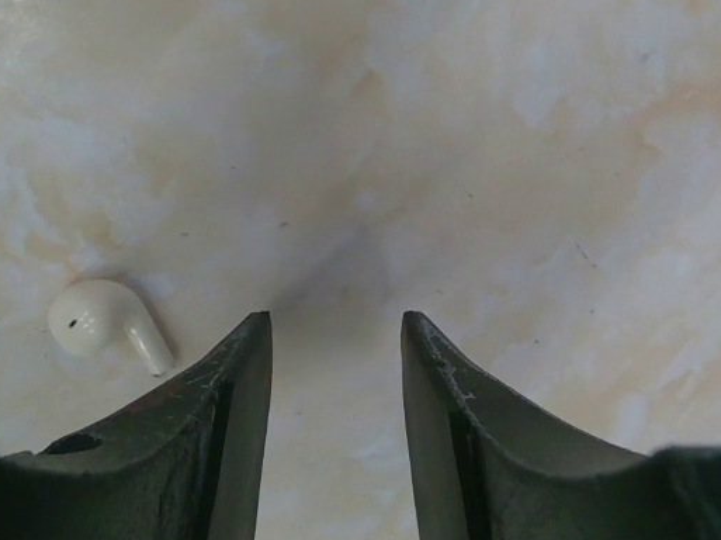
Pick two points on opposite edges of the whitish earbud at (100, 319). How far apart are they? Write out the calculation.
Real size ≈ 2.5 cm
Endpoints: (51, 307), (161, 334)
Size in the image = √((161 - 51)² + (334 - 307)²) = 113 px
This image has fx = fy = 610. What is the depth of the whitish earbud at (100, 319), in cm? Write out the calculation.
Depth = focal length × real size / size in the image = 610 × 2.5 / 113 = 13.5 cm
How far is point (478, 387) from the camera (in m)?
0.096
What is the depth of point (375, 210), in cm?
15.5
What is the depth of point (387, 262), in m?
0.161
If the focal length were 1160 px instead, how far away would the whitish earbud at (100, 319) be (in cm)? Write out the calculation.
Depth = focal length × real size / size in the image = 1160 × 2.5 / 113 = 25.7 cm
